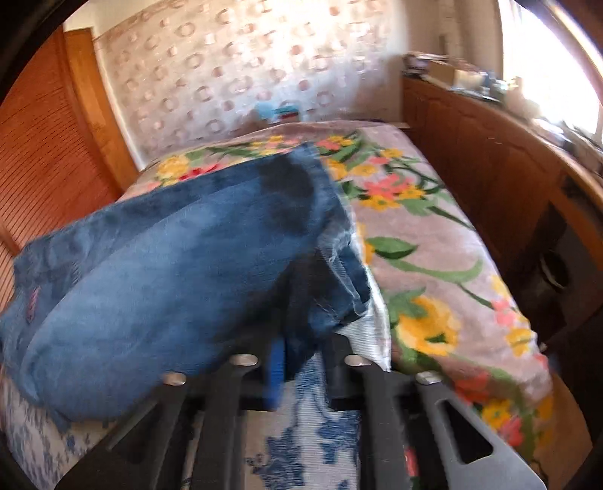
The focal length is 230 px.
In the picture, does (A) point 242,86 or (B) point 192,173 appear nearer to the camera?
(B) point 192,173

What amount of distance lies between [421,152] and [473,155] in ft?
1.939

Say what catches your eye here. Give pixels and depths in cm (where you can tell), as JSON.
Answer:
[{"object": "pants", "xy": [181, 271]}, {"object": "bright floral blanket", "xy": [433, 264], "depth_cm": 51.2}, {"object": "wooden cabinet", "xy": [490, 158], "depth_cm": 78.3}]

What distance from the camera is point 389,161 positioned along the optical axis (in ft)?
2.821

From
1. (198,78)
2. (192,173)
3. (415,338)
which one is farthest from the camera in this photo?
(198,78)

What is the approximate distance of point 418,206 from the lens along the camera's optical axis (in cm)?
65.8

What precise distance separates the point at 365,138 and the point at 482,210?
0.716 metres

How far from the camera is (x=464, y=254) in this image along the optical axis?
0.509 m

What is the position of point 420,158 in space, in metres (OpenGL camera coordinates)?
(0.520, 0.432, -0.871)

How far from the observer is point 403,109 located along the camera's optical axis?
58.74 inches

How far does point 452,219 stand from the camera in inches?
23.51

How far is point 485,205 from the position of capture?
0.912 metres

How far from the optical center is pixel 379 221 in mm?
637

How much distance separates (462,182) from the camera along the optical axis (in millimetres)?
1062

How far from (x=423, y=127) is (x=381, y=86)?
0.504 metres

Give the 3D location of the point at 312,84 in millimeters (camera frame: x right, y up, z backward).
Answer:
(87, 1309, -1440)

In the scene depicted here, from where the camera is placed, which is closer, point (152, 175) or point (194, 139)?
point (152, 175)

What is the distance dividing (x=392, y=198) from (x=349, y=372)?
0.719m
